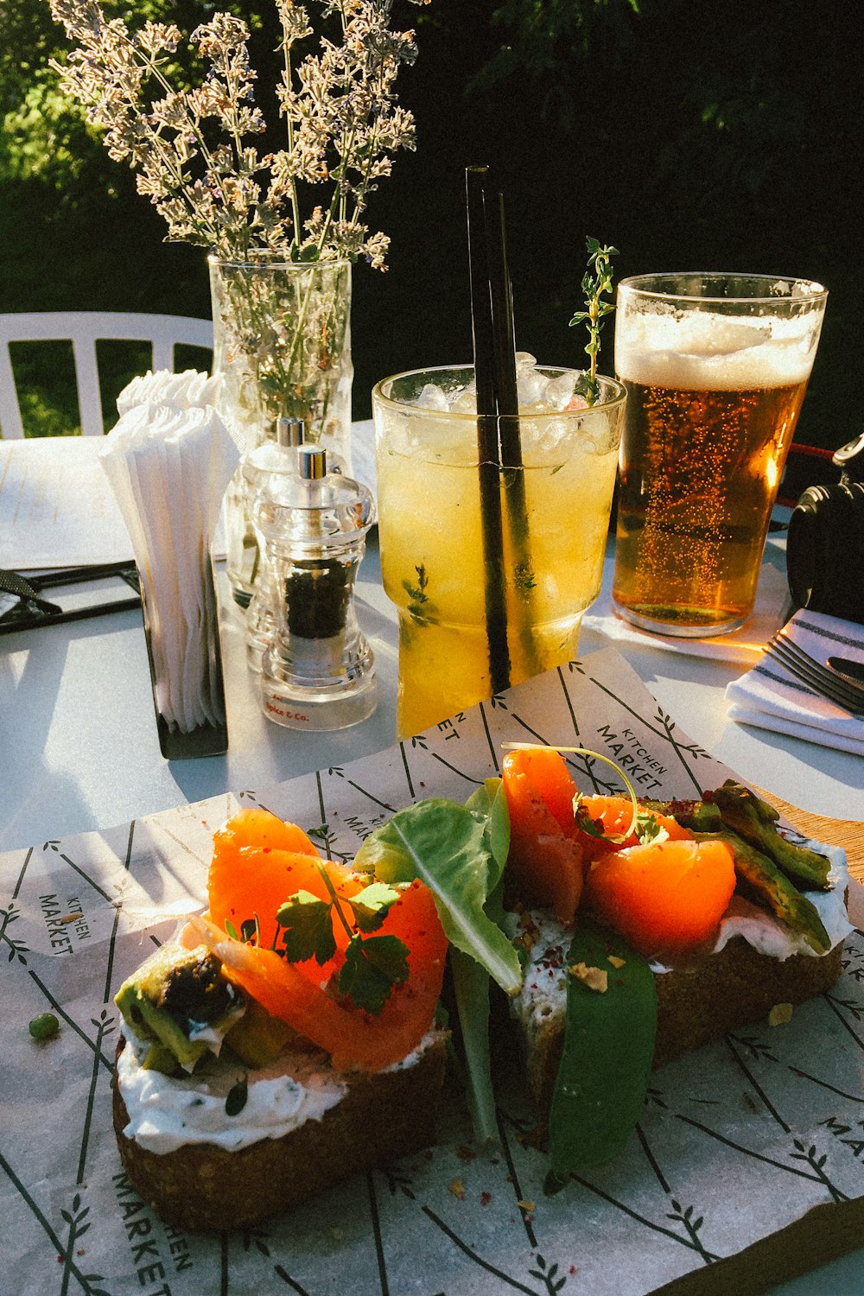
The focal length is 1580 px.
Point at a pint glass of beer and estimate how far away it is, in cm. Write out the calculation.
Position in the image: (703, 440)
Edge pixels: (675, 634), (729, 276)
Apparent size = √((729 - 675)² + (634 - 276)²) = 362 px
Real size ≈ 14.2 cm
Distance = focal length × real size / apparent size = 1580 × 14.2 / 362 = 62.0 cm
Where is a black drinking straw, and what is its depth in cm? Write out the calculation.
Position in the image: (488, 428)
Edge pixels: (473, 168), (496, 692)
Apparent size = √((496 - 473)² + (692 - 168)²) = 525 px
Real size ≈ 16.9 cm
Distance = focal length × real size / apparent size = 1580 × 16.9 / 525 = 50.9 cm
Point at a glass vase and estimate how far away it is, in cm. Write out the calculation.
Position in the image: (279, 371)
Edge pixels: (245, 606), (292, 262)
Apparent size = √((292 - 245)² + (606 - 262)²) = 347 px
Real size ≈ 13.1 cm
Distance = focal length × real size / apparent size = 1580 × 13.1 / 347 = 59.6 cm
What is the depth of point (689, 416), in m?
0.608
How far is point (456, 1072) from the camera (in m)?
0.439
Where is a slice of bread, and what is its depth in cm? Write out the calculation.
Position in the image: (295, 1153)
Edge pixels: (144, 1197), (436, 1099)
Apparent size = √((436 - 144)² + (1197 - 1099)²) = 308 px
Real size ≈ 8.0 cm
Distance = focal length × real size / apparent size = 1580 × 8.0 / 308 = 41.0 cm
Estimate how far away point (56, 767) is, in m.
0.550
